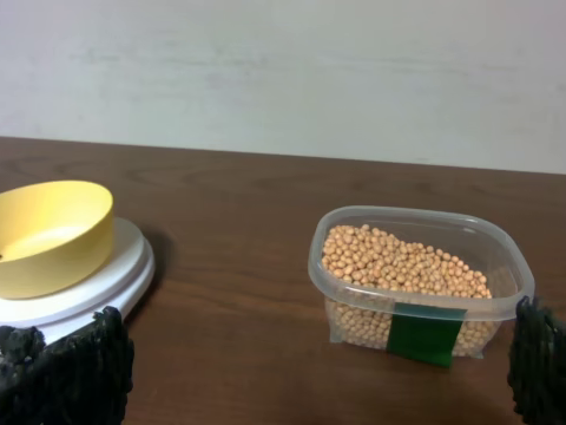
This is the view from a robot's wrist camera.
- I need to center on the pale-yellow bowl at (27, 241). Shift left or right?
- My answer: left.
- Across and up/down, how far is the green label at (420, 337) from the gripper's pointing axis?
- It's 7.3cm right and 11.9cm down in the gripper's frame.
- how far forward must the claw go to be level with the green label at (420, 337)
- The green label at (420, 337) is 13.4cm ahead.
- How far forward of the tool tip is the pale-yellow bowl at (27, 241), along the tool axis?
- Around 20.9cm to go.
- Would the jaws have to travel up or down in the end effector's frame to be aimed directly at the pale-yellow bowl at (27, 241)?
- You'd move down.
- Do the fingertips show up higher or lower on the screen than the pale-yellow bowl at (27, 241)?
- The fingertips are lower in the 2D image.
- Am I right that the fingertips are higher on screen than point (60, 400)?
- Yes.
